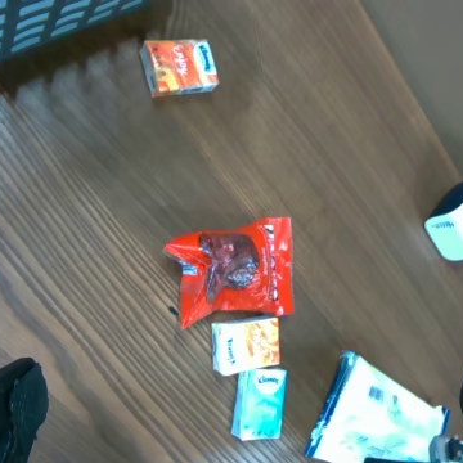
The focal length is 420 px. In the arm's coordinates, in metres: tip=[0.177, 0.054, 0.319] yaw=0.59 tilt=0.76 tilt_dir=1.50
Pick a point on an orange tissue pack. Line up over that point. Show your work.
Orange tissue pack: at (178, 59)
Going straight down, the gripper lands at: (68, 304)
Error right in the image ≈ 0.088 m
Error up in the image ≈ 0.252 m
Image right, in the arm's axes = (cos(yaw), sin(yaw)) = (cos(0.59), sin(0.59)) = (0.831, 0.556)
Image up, in the arm's axes = (-sin(yaw), cos(yaw)) = (-0.556, 0.831)
Move = error right × image right + error up × image up = 0.088 × (0.831, 0.556) + 0.252 × (-0.556, 0.831) = (-0.067, 0.258) m
Goal = tip + move = (0.177, 0.054) + (-0.067, 0.258) = (0.110, 0.312) m
Distance to move = √((-0.067)² + 0.258²) = 0.267 m
Already lined up (within 0.02 m)? 0.267 ≥ 0.02, so no
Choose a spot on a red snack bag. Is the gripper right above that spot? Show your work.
Red snack bag: at (237, 263)
Going straight down, the gripper lands at: (68, 304)
Error right in the image ≈ 0.152 m
Error up in the image ≈ 0.042 m
Image right, in the arm's axes = (cos(yaw), sin(yaw)) = (cos(0.59), sin(0.59)) = (0.831, 0.556)
Image up, in the arm's axes = (-sin(yaw), cos(yaw)) = (-0.556, 0.831)
Move = error right × image right + error up × image up = 0.152 × (0.831, 0.556) + 0.042 × (-0.556, 0.831) = (0.103, 0.119) m
Goal = tip + move = (0.177, 0.054) + (0.103, 0.119) = (0.280, 0.173) m
Distance to move = √(0.103² + 0.119²) = 0.157 m
Lined up (within 0.02 m)? 0.157 ≥ 0.02, so no
